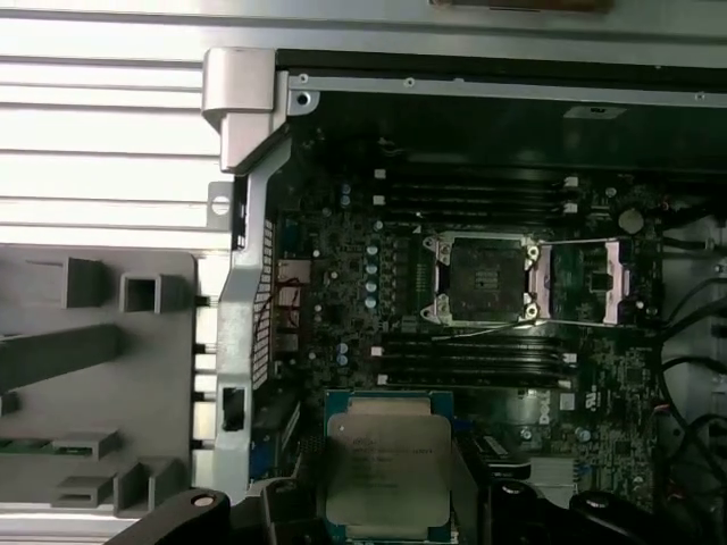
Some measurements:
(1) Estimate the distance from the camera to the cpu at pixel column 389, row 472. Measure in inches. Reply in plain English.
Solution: 6.0 in.
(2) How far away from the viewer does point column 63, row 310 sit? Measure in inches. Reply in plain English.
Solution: 14.5 in from the camera.
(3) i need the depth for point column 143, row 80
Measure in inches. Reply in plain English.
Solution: The camera is 15.0 in from point column 143, row 80.
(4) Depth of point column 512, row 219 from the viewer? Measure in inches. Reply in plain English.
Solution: It's 14.0 in away.
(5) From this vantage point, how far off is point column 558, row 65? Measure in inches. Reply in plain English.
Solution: Estimated at 8.2 in.
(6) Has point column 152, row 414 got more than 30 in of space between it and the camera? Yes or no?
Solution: No
